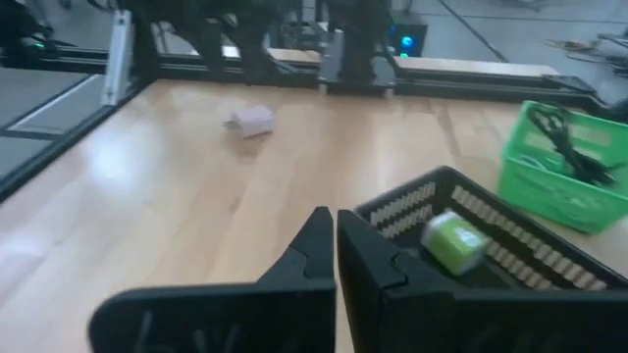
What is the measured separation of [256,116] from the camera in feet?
1.35

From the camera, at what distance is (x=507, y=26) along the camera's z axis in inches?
146.20

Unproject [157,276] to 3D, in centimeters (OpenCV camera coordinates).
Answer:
(-12.5, 8.1, 25.3)

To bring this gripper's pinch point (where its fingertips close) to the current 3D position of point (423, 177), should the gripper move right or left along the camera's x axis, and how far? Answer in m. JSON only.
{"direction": "right", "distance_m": 0.086}

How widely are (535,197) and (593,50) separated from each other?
13.339 ft

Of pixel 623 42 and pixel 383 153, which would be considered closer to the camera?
pixel 383 153

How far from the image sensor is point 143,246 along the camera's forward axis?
0.28 meters

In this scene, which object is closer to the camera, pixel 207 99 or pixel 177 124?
pixel 177 124

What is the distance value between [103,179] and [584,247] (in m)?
0.48

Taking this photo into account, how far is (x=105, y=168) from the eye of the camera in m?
0.36

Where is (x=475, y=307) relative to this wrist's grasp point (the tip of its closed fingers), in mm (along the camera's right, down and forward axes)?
(8, -3, -73)

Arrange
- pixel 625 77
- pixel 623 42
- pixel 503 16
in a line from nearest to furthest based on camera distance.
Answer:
pixel 625 77 → pixel 623 42 → pixel 503 16

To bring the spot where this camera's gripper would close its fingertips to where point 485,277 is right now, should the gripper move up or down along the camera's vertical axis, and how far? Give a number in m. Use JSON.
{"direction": "down", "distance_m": 0.065}

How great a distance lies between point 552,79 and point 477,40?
3.31 metres

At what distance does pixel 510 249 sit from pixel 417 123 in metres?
0.25

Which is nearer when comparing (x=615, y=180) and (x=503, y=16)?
(x=615, y=180)

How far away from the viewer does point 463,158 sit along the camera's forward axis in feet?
1.28

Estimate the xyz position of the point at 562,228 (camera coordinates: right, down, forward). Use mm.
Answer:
(243, 53, 305)

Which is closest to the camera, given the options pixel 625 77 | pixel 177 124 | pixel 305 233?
pixel 305 233

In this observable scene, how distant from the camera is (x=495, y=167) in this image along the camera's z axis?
14.86 inches

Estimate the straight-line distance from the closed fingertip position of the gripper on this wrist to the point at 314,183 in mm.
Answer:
239

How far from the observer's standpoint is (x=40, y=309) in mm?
229

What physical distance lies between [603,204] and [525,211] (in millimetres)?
62

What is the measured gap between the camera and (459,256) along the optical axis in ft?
0.81

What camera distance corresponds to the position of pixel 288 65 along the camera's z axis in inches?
21.29

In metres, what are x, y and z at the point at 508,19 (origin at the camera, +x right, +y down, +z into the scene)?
(2.464, -1.961, 3.947)

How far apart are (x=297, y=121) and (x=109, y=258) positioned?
0.28 m
